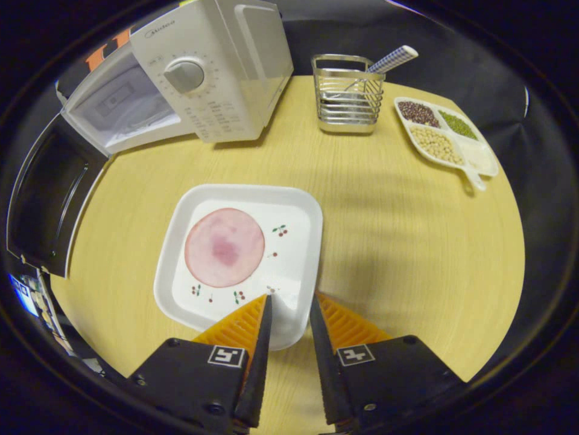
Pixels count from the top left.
Is the round pink slice at (224, 246) further back in the scene than pixel (377, 151)? Yes or no?
No
As seen in the photo, which lies farther from the camera: pixel (241, 96) or pixel (424, 165)? Use a full sentence.
Comparing how far pixel (241, 96) and pixel (424, 165) are from the camera, the farther is pixel (424, 165).
What depth does the camera see pixel (439, 174) at? Report lengths in cm. A rough figure will do. Use a full sentence.
The depth of pixel (439, 174) is 18 centimetres.
Is the camera closer to pixel (206, 150) than to pixel (219, 127)? Yes or no?
No
Depth reading at the white square plate at (293, 212)? Report lengths in cm. A rough figure will do. Use a full sentence.
Seen from the camera, the white square plate at (293, 212) lies at a depth of 18 centimetres.
please estimate depth for pixel (123, 255)
Report lengths in cm. A rough figure will do. Use a full sentence.
Relative to the camera, pixel (123, 255) sits at a depth of 19 centimetres.
What distance separates the round pink slice at (224, 246) from the white square plate at (293, 212)? Report lengths in cm. A rough figure will do. Use a full sentence.
The segment joining the round pink slice at (224, 246) and the white square plate at (293, 212) has a length of 8 centimetres.
distance pixel (241, 96) and pixel (206, 150)
Report lengths in cm. A rough figure will do. Use a full sentence.
The straight-line distance between pixel (241, 96) and pixel (206, 150) is 12 centimetres.
